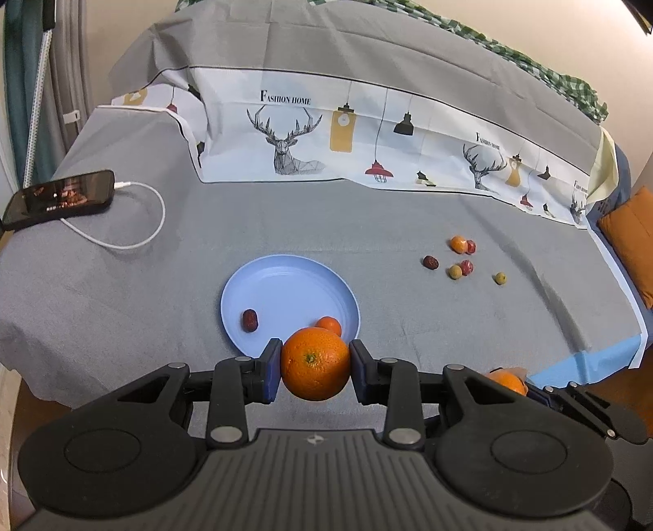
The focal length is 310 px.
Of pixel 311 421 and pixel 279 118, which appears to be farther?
pixel 279 118

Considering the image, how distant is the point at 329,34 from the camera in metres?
0.553

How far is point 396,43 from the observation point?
1.891ft

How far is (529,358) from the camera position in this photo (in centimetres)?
45.8

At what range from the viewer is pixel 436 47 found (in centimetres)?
58.7

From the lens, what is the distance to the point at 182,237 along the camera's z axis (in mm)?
447

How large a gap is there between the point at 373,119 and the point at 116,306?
2.290ft

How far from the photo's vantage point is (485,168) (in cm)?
80.5

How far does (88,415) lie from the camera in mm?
54

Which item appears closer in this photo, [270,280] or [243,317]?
[243,317]

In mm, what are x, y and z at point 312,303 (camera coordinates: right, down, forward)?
(-8, 45, 447)

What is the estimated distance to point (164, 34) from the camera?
1.575ft

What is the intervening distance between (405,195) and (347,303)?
1.272 feet

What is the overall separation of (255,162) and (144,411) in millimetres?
670

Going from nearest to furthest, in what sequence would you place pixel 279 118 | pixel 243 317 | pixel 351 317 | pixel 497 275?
pixel 243 317
pixel 351 317
pixel 497 275
pixel 279 118

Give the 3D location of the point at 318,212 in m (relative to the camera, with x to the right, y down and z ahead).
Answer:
(0.001, -0.119, 0.599)

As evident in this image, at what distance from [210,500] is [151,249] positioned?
380mm
